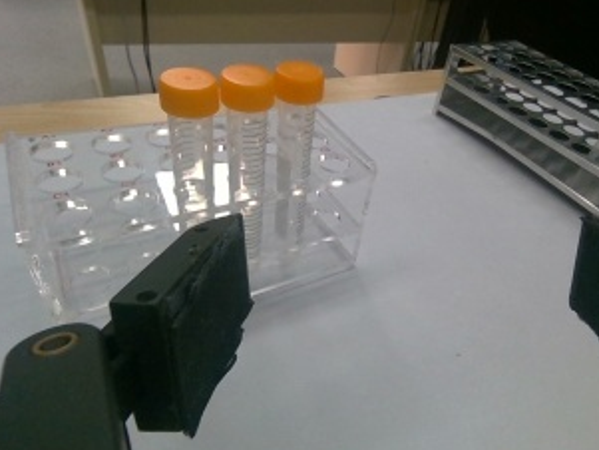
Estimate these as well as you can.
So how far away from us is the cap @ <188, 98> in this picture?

Around 15 centimetres

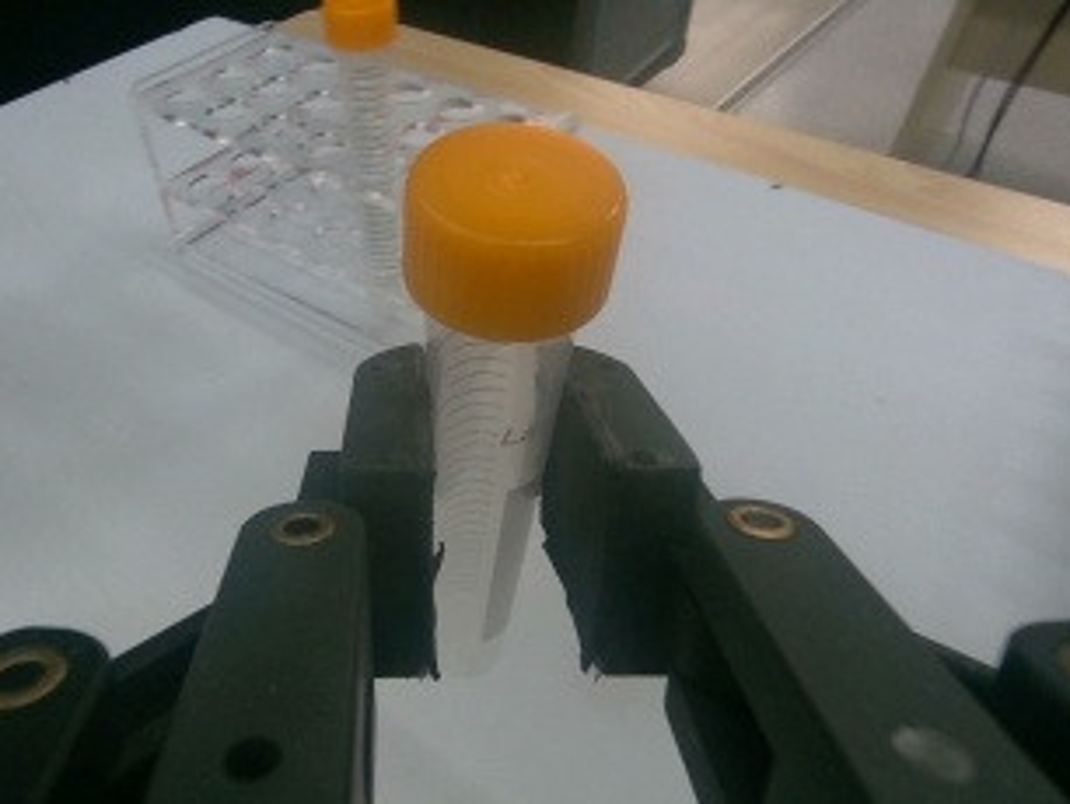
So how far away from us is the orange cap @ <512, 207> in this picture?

Around 6 centimetres

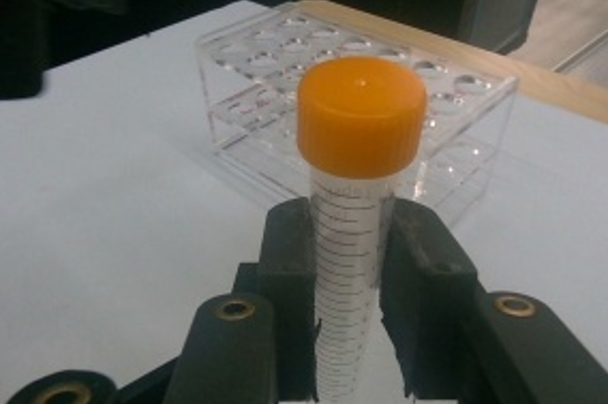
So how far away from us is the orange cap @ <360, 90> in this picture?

Around 6 centimetres

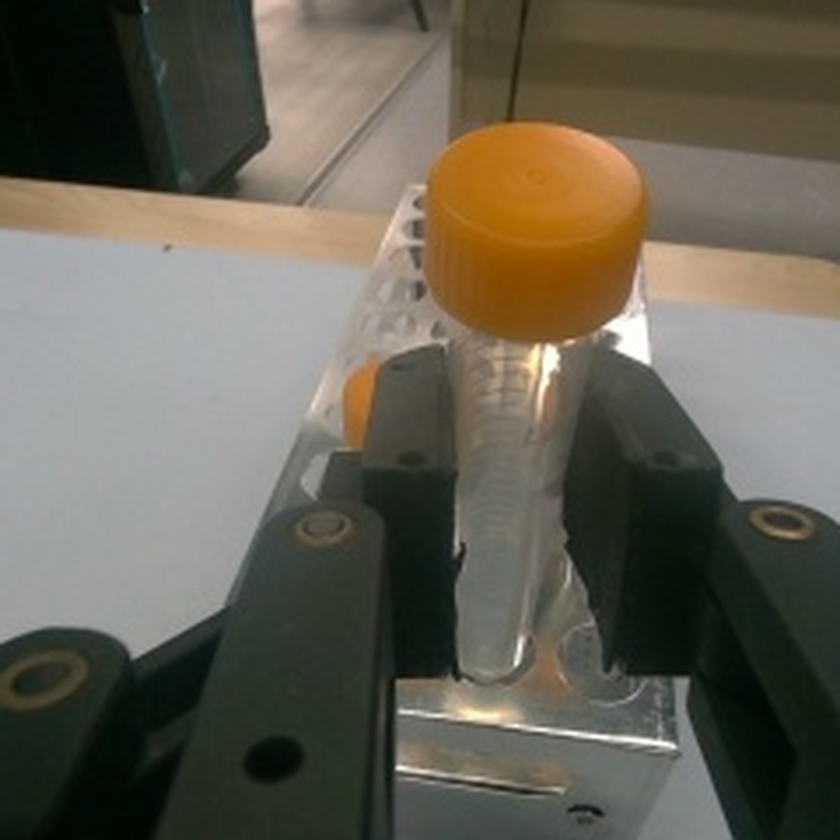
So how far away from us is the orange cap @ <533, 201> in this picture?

Around 6 centimetres

